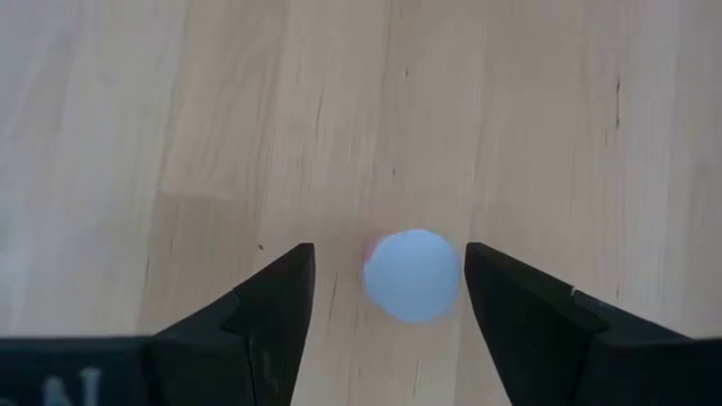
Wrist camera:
> I want to know how far point (235, 43) is from the camera. I need it in centimeters. Format: JSON
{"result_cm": 17.1}
> Estimate, in the real 3D scene, the distance from point (525, 183) to point (602, 151). I need it in centimeters. Format: JSON
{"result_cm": 4.1}
> Please verify whether the lens is less than 11 cm from point (525, 183). Format: JSON
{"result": false}
> How far is point (622, 229) from me, looking through this camera, in centimeters? Format: JSON
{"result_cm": 16.9}
> the depth at point (69, 187), in centimeters? Format: JSON
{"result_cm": 16.4}
> What is the distance between the camera and point (464, 320), in centimeters? Format: JSON
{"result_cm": 16.4}
> Please determine how far apart point (464, 320) and point (235, 43) are. I need it in centimeters. Format: JSON
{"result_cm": 16.6}
